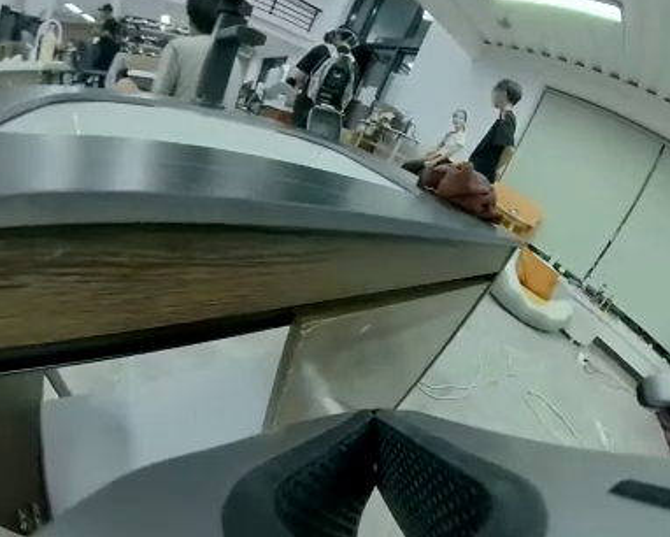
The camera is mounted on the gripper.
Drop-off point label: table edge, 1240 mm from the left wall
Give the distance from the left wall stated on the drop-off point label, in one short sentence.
The label gives a distance of 1240 mm from the left wall.

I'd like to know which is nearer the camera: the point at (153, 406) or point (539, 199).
point at (153, 406)

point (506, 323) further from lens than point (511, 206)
no

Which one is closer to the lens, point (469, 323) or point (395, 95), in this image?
point (469, 323)

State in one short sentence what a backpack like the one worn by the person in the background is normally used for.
A backpack is normally used for carrying belongings on a person's back.

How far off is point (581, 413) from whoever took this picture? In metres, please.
1.14

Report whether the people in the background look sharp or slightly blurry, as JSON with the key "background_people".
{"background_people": "slightly blurry"}

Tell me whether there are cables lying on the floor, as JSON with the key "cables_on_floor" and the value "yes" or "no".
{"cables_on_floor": "yes"}

